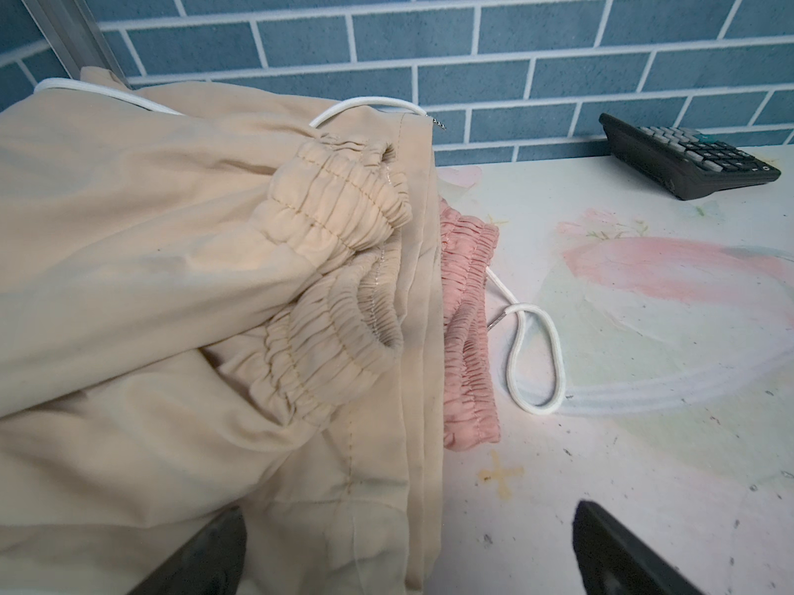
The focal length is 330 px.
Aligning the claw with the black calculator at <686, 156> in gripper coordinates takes 271 mm right and 77 mm up.
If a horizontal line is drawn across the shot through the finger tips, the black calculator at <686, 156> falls above it.
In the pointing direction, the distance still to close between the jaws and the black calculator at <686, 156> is 287 mm.
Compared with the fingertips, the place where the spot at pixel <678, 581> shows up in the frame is lower.
